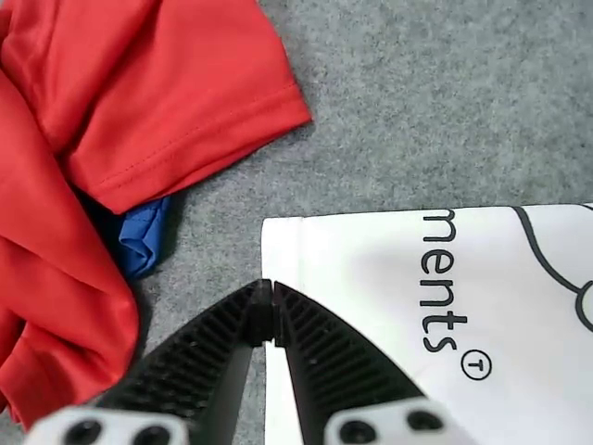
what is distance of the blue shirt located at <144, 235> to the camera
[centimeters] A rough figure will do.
It's 19 cm away.
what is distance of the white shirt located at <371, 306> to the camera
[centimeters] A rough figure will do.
It's 17 cm away.
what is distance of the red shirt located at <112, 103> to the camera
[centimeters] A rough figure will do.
It's 19 cm away.
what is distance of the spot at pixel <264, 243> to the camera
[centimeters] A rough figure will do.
It's 19 cm away.
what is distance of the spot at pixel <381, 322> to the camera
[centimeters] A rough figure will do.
It's 17 cm away.
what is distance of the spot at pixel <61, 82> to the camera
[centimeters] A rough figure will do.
It's 18 cm away.
